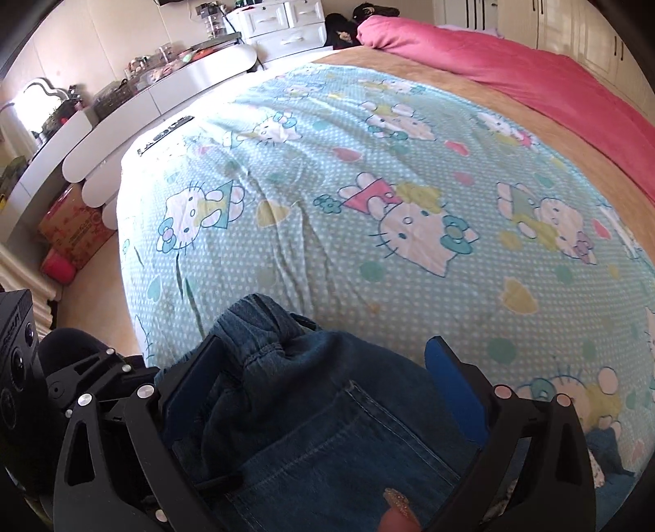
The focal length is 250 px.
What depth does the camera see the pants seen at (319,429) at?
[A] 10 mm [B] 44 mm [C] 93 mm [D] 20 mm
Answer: [C]
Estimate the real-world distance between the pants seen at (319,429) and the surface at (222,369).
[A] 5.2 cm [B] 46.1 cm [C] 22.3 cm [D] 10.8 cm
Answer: [A]
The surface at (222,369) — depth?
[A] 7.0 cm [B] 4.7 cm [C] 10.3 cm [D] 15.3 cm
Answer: [C]
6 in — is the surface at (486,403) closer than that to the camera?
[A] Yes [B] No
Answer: [A]
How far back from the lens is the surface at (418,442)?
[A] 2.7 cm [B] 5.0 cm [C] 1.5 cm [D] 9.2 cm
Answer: [D]
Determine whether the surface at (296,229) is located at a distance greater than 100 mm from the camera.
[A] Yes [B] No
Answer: [A]
